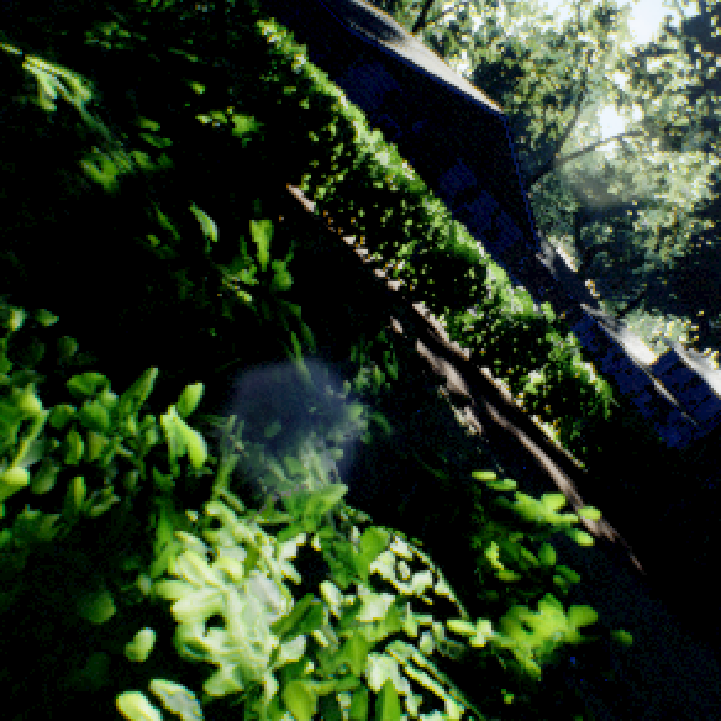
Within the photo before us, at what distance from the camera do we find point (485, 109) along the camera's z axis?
26735 millimetres

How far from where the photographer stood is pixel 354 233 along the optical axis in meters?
17.6

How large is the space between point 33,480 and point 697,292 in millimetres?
56263

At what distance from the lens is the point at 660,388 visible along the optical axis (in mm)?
63988

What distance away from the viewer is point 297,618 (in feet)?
4.37

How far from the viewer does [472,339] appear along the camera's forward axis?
20.5 m

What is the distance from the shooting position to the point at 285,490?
1.49m

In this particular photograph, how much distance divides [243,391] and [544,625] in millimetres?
922

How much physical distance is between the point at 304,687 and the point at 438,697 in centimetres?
95

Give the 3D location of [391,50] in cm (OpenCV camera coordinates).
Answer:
(109, -1000, 2451)

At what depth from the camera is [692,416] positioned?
2559 inches

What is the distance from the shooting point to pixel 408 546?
2.08 m

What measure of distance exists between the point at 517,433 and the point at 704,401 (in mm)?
54439

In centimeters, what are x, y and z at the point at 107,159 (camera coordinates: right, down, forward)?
(-58, -49, 194)

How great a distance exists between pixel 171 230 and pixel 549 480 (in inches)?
667

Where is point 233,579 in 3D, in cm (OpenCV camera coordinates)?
(-19, 34, 134)

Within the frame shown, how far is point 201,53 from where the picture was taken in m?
5.33
